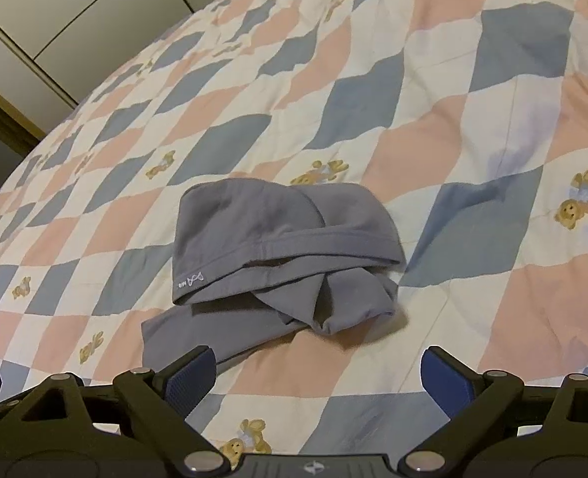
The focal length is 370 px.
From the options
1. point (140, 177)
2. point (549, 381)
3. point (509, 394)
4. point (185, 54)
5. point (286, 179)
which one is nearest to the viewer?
point (509, 394)

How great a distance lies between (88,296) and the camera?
2.063 ft

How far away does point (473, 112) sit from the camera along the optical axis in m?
0.396

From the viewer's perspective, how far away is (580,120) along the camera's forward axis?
323 millimetres

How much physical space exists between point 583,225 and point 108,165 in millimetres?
911

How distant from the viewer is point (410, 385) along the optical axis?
0.323 m

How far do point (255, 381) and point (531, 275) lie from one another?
32.5 cm

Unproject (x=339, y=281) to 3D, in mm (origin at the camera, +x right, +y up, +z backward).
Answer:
(46, -43, -375)

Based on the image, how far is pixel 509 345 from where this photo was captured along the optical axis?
0.311 m

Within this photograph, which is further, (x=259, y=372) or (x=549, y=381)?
(x=259, y=372)

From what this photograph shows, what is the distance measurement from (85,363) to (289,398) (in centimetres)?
40.5

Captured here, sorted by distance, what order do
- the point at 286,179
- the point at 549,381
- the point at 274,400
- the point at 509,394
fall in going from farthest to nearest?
the point at 286,179
the point at 274,400
the point at 549,381
the point at 509,394

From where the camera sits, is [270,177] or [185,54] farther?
[185,54]

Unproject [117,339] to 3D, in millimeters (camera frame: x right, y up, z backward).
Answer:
(-285, -155, -536)

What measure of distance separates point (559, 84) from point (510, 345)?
0.325 m

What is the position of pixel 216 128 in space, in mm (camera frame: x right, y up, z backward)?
(-147, 209, -678)

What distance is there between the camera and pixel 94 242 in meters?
0.685

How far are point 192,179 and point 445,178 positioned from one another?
1.395 ft

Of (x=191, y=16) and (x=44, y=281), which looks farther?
(x=191, y=16)

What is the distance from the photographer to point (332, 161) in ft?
1.699

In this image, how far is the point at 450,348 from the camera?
33.7 centimetres

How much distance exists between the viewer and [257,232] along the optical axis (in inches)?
16.33

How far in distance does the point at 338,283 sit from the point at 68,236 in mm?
685
